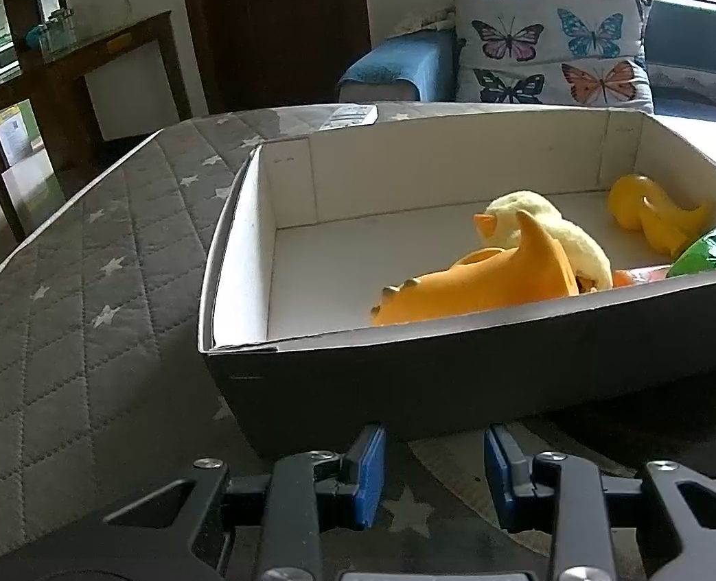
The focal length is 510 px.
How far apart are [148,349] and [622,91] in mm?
1486

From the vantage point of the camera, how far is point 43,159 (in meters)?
3.40

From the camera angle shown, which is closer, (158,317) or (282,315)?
(282,315)

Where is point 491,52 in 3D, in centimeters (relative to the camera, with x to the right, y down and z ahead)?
(39.0, -74.8, 142.7)

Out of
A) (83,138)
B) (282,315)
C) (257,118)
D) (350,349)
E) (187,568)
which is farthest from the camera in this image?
(83,138)

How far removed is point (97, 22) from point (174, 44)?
0.53 meters

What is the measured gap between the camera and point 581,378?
19.9cm

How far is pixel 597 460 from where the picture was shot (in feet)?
0.63

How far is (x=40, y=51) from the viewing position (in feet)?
7.13

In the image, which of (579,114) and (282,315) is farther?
(579,114)

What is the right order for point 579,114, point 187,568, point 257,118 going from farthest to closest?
point 257,118
point 579,114
point 187,568

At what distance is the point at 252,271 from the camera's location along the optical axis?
0.865 ft

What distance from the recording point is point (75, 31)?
220.1 cm

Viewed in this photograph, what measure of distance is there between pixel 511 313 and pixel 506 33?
1.51m

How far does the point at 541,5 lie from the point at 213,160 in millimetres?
1291

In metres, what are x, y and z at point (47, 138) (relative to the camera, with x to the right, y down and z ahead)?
(-2.013, -0.967, 2.713)

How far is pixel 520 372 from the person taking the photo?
18.9 cm

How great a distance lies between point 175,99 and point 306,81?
684 millimetres

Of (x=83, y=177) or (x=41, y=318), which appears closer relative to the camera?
(x=41, y=318)

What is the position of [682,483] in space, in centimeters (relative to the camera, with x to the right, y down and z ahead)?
(5.8, 3.5, 7.4)

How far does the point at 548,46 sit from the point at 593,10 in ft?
0.64

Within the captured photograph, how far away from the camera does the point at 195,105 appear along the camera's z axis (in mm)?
2374

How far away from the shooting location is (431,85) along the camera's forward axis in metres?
1.30
